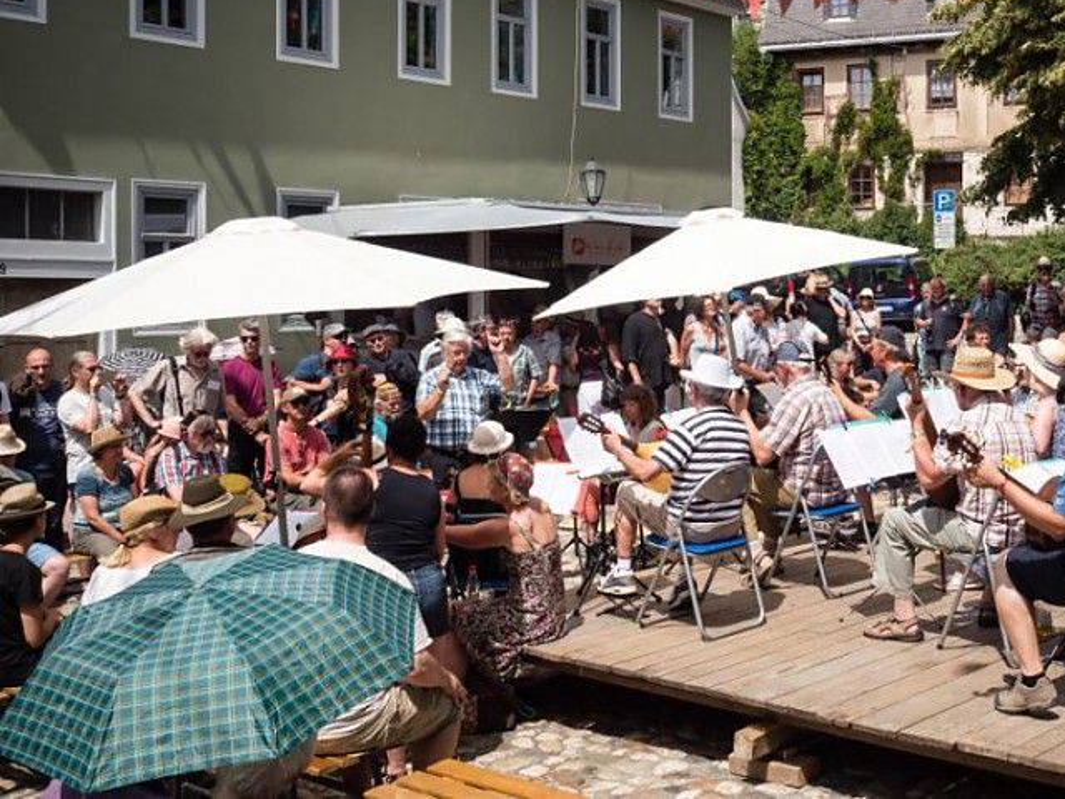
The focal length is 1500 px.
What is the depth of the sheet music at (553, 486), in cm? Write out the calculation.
Edges: (560, 462), (560, 519)
Physical size ≈ 32.4 cm
Size in the image = 519 − 462 = 57 px
Distance from the camera = focal length × physical size / size in the image = 1500 × 32.4 / 57 = 852.6 cm
